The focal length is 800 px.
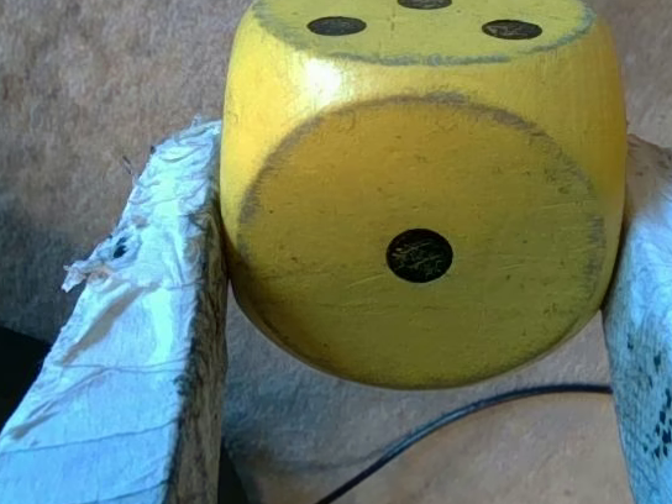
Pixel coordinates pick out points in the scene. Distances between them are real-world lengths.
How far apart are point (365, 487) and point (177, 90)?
0.314 metres

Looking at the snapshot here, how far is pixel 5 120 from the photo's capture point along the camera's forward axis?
47.6 cm

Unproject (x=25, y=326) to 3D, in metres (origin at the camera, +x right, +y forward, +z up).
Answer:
(-0.206, 0.535, -0.049)

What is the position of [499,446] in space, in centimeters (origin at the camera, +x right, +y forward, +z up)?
(11.7, 57.5, -13.8)

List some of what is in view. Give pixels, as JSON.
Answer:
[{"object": "yellow die", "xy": [420, 168]}]

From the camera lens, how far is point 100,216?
501 millimetres

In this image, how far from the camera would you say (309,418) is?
56.2 cm

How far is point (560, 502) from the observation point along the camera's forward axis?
0.605 metres

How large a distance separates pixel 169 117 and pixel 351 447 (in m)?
0.264

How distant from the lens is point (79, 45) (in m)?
0.457

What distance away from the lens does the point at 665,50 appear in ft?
1.490

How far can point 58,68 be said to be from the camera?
0.463 metres

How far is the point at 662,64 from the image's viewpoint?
458mm
